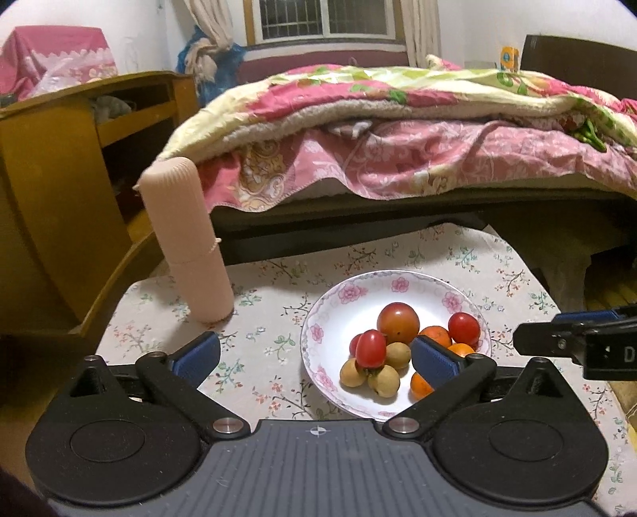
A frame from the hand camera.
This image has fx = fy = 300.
[request] How far does point (342, 416) lie from the point of view of this shot in cm?
[reply] Approx. 24.4 cm
[request] Estimate, in the real 3D scene, the distance from point (273, 259) to point (342, 416). Report lengths in cm.
[reply] Approx. 23.4 cm
[request] For this photo, is point (256, 256) or point (535, 262) closer to the camera?
[reply] Point (256, 256)
[request] If I'm looking through this camera, how far away is point (153, 313) in cm?
[reply] Approx. 35.8 cm
[request] Tell me the distance between point (357, 153) and point (382, 227). Report lengths in cm.
[reply] Approx. 11.0 cm
[request] So is point (273, 259) further from the camera than 20 cm, would you say?
[reply] Yep
